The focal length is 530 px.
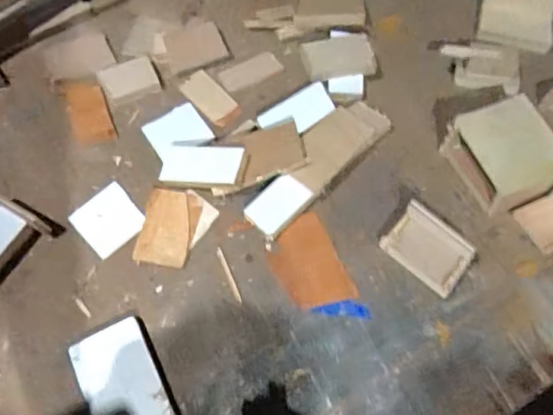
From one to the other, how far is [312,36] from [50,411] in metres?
0.55

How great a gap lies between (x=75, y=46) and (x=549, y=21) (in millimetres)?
637

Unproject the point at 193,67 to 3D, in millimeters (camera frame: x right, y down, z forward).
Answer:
(-110, -186, 698)

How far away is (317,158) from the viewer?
0.61m

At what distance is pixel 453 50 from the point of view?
63.9cm

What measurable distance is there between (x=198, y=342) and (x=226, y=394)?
0.06m

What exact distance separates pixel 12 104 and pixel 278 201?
0.38m

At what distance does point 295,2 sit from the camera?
2.247 ft

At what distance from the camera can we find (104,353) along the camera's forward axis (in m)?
0.54

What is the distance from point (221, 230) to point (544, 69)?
45.7 centimetres

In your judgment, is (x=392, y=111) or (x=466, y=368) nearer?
(x=466, y=368)

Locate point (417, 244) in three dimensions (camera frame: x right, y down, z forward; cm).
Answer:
(15.5, 4.1, 57.8)

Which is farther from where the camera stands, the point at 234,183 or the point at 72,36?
the point at 72,36

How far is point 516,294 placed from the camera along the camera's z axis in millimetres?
569

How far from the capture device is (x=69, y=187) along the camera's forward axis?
640 millimetres

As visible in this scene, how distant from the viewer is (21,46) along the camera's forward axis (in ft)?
2.36

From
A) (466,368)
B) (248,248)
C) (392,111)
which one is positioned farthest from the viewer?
(392,111)

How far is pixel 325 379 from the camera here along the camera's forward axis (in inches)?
21.17

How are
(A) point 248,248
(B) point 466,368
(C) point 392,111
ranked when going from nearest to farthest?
(B) point 466,368 → (A) point 248,248 → (C) point 392,111

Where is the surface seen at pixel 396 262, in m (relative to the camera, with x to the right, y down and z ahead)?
(0.133, 0.062, 0.584)

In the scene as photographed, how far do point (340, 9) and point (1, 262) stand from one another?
20.31 inches

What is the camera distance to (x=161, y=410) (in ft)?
1.70

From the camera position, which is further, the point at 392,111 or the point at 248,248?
the point at 392,111
